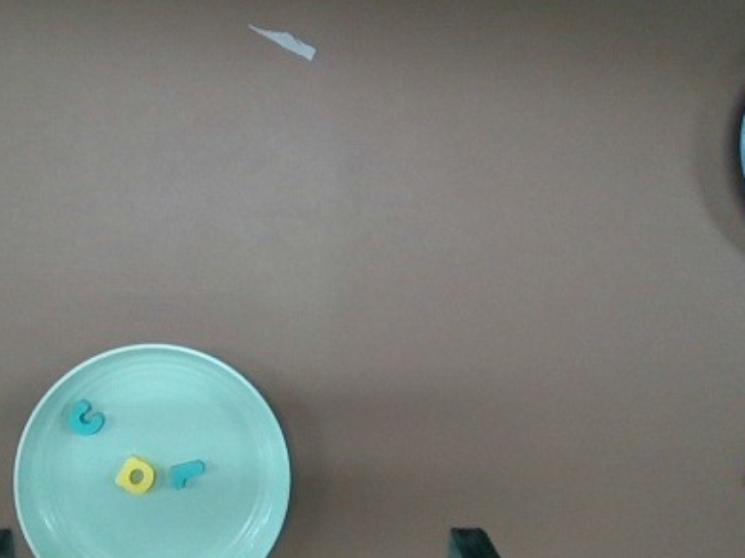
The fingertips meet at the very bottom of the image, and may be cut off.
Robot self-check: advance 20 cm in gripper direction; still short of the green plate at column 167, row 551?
Yes
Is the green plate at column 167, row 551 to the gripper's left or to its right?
The answer is left.
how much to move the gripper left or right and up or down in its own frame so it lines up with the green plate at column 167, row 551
You'd move 7.5 cm left and 18.3 cm down.
